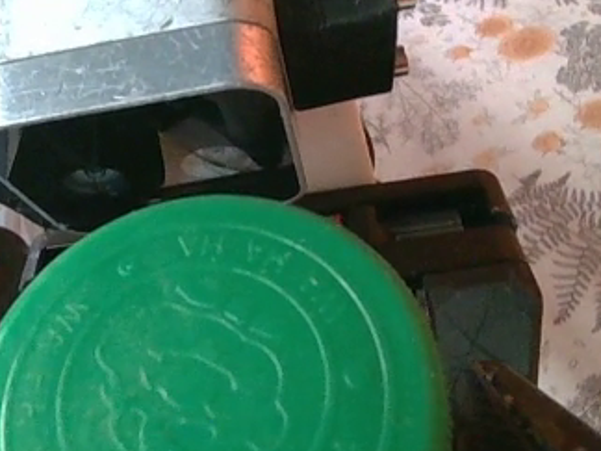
Distance from the fingertips to the cap @ (x=204, y=338): 28 millimeters.
